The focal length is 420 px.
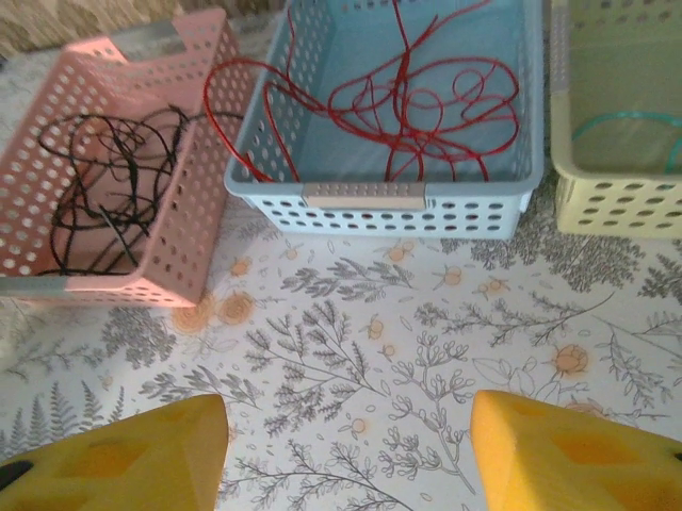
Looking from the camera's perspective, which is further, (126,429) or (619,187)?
(619,187)

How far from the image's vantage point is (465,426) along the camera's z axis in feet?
0.861

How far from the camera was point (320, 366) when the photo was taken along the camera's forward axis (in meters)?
0.305

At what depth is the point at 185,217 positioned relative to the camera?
1.097ft

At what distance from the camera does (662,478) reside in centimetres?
5.8

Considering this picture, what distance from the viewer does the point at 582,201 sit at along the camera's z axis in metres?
0.252

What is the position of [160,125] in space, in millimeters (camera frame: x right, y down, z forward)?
(-211, -150, 475)

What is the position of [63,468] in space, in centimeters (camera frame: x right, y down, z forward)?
(-4.2, 3.2, 6.2)

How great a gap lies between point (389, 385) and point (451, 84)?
27.5cm

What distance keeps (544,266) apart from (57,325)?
0.429 meters

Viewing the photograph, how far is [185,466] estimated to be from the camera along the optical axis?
2.80 inches

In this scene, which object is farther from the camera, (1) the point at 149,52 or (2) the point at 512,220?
(1) the point at 149,52

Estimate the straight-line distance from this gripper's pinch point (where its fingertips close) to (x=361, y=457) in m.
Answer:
0.202

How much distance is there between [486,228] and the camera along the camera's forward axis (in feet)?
0.959

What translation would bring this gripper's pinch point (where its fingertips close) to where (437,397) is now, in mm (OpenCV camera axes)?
(60, 58, 181)

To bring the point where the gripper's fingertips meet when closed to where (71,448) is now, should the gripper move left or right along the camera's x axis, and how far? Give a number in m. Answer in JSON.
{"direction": "left", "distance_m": 0.046}

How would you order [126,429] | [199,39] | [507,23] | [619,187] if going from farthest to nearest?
[199,39] → [507,23] → [619,187] → [126,429]

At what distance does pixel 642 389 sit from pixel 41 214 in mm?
530

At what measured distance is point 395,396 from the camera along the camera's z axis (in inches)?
11.08

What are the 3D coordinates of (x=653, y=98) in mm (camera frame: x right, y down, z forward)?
(243, -123, 322)

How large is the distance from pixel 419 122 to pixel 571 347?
0.734 ft

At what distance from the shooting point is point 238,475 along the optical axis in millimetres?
286

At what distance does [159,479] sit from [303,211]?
0.260 meters

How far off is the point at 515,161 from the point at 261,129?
203mm

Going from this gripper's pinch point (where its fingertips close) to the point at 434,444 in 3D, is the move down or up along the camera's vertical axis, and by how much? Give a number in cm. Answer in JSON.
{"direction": "down", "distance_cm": 8.5}

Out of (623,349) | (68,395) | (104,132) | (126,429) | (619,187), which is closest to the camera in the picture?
(126,429)

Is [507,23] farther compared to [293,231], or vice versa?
[507,23]
